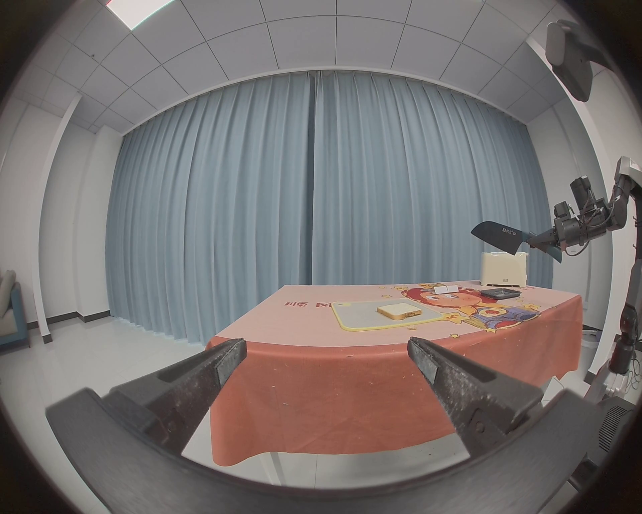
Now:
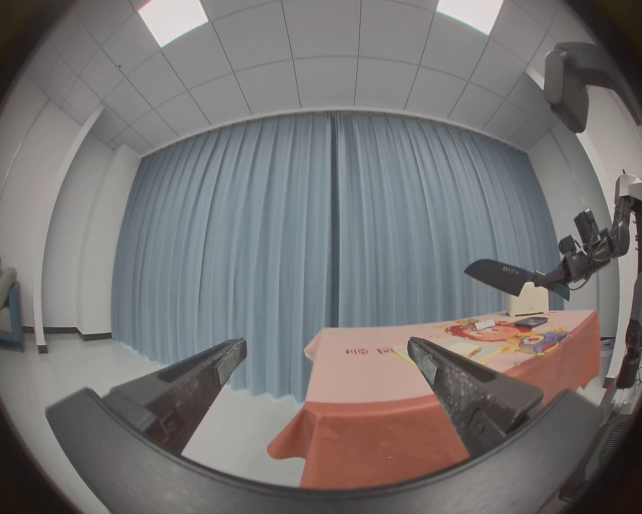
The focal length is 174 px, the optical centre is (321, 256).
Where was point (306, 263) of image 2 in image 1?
[281, 226]
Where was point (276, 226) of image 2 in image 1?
[252, 190]
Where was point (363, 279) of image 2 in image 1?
[337, 241]
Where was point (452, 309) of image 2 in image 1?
[430, 274]
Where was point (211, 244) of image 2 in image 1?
[191, 213]
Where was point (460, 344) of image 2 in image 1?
[403, 305]
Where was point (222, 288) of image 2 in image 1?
[204, 254]
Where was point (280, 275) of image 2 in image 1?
[257, 239]
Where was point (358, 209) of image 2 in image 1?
[334, 171]
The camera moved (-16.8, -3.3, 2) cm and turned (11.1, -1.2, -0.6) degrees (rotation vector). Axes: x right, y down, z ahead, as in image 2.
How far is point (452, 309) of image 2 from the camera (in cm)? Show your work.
Match in image 1: (430, 274)
Lens distortion: too large to triangulate
Depth by eye: about 119.8 cm
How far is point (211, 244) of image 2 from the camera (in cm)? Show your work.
Match in image 1: (191, 213)
Lens distortion: too large to triangulate
Depth by eye: about 142.1 cm
